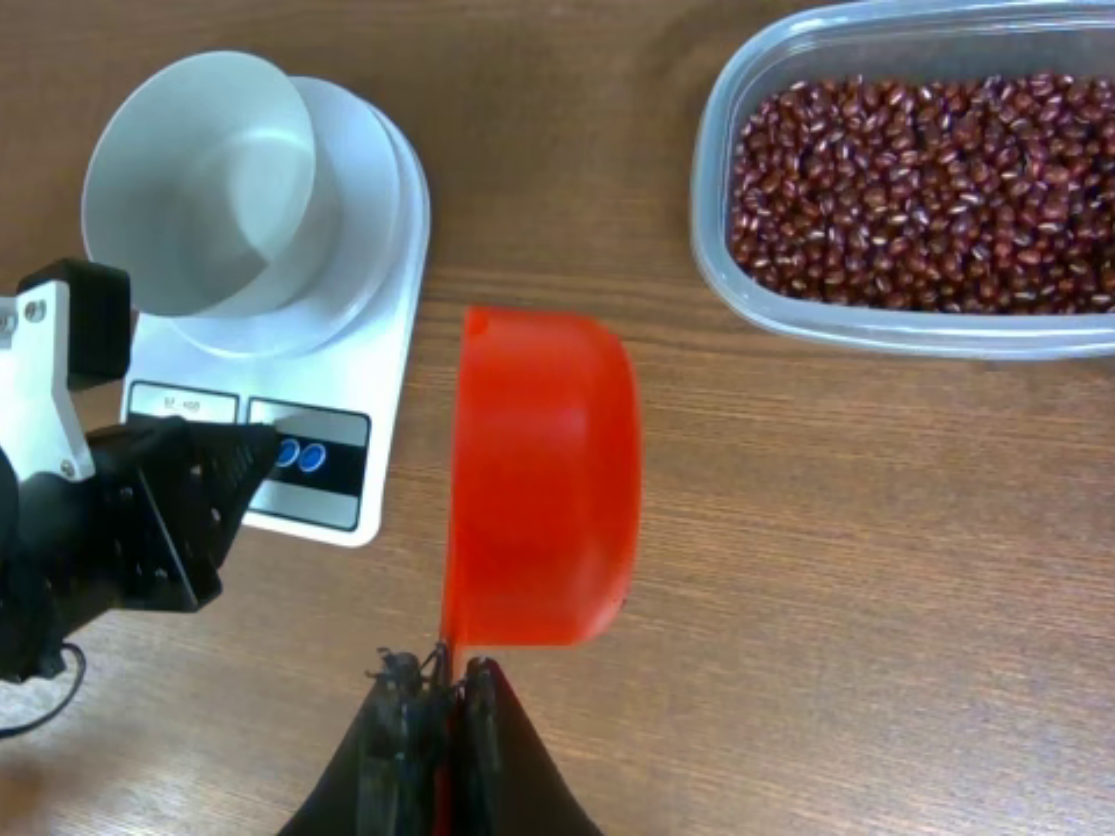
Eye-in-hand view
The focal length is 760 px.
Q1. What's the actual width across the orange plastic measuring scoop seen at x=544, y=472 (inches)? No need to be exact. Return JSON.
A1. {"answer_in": 1}

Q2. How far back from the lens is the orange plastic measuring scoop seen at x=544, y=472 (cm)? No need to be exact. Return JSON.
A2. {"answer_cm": 9}

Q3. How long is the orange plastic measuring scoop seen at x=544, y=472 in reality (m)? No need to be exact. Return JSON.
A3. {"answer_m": 0.05}

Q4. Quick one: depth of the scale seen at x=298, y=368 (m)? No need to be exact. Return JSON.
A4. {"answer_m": 0.37}

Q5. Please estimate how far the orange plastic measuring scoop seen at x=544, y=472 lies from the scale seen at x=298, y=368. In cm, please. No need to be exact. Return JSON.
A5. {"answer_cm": 29}

